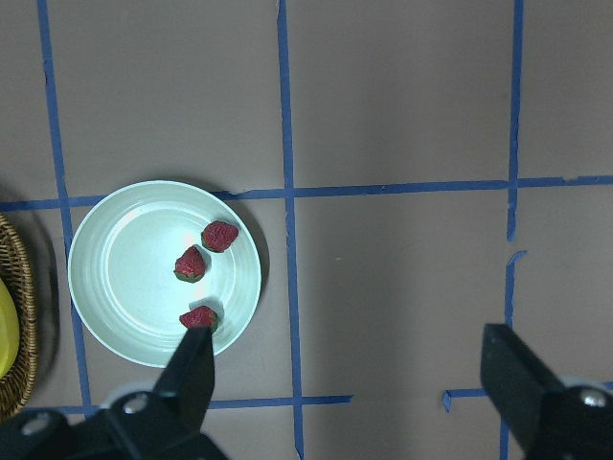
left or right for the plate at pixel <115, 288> Left
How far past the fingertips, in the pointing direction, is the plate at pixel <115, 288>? 11.8 inches
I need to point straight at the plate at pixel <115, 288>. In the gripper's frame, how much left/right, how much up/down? Left: 9.0 inches / down: 3.6 inches
